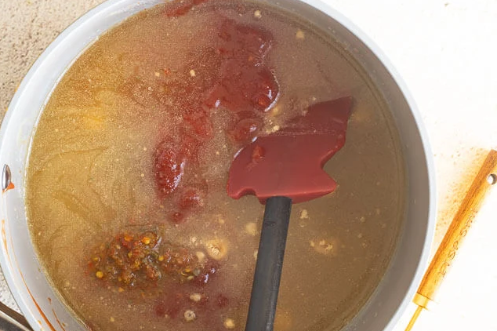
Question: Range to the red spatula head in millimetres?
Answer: 502 mm

